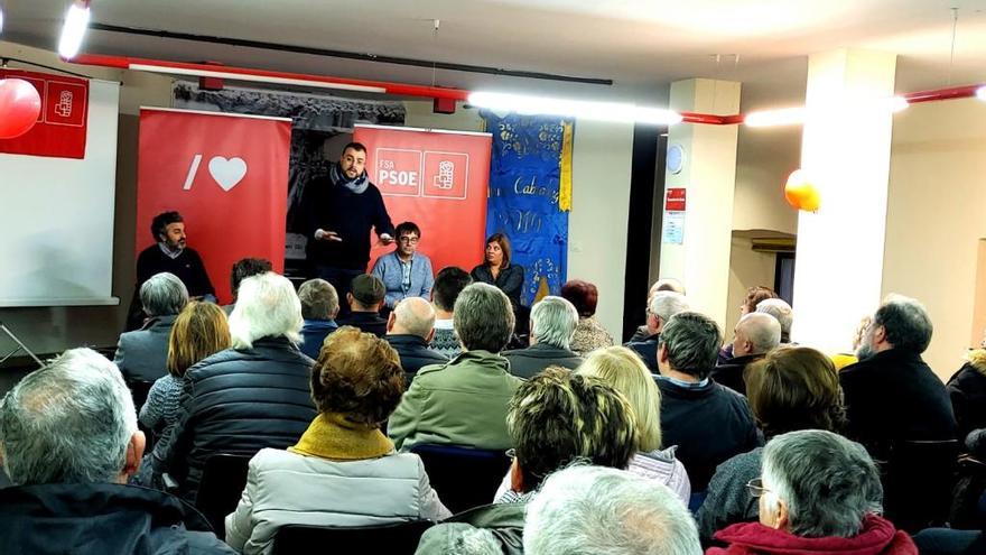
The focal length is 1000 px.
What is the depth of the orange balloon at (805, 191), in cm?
730.1
